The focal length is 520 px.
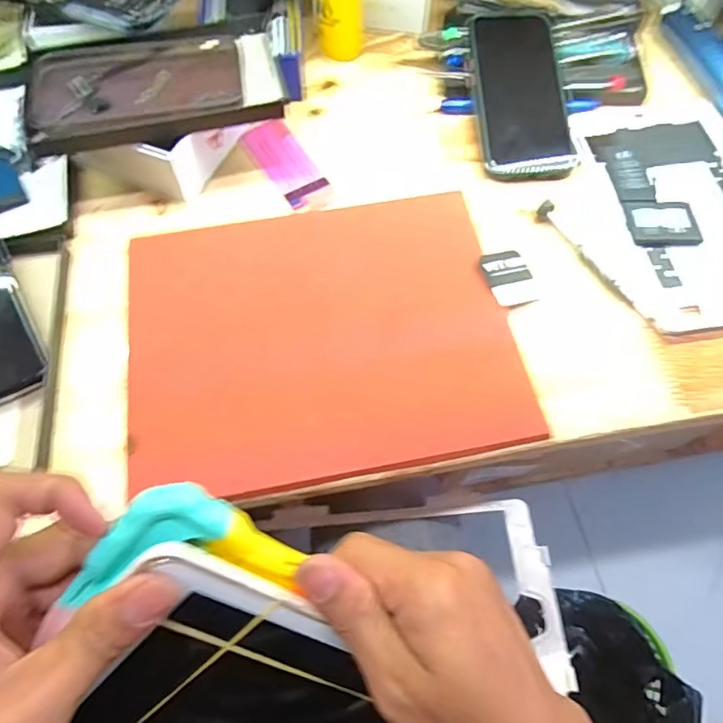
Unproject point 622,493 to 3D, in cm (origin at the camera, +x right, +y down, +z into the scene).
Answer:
(49.6, 25.0, 98.8)

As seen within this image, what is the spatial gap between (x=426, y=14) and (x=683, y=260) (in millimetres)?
306

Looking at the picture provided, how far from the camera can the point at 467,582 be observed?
0.220 meters

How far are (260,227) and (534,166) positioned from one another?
0.215 metres

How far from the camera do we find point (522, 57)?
0.413 m

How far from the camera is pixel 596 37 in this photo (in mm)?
445

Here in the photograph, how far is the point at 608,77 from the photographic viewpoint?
424 mm

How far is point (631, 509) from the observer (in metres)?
0.986

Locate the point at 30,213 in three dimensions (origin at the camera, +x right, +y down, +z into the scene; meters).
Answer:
(-0.243, -0.108, 0.381)

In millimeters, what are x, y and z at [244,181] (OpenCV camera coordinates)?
(-91, -139, 403)

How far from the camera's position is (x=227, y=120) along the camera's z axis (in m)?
0.363

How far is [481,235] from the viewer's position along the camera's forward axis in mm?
374

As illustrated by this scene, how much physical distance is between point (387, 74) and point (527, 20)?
11.9cm

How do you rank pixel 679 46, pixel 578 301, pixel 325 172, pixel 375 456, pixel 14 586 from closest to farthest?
1. pixel 14 586
2. pixel 375 456
3. pixel 578 301
4. pixel 325 172
5. pixel 679 46

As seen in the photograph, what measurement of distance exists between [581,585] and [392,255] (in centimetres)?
85.0

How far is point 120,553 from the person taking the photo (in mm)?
200

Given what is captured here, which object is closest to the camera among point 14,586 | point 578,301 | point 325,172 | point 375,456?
point 14,586

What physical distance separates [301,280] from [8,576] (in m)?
0.226

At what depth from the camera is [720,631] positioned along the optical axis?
930 millimetres

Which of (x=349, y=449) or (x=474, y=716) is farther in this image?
(x=349, y=449)

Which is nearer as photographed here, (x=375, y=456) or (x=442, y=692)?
(x=442, y=692)

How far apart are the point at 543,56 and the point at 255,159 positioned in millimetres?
244

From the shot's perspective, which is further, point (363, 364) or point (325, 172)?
point (325, 172)
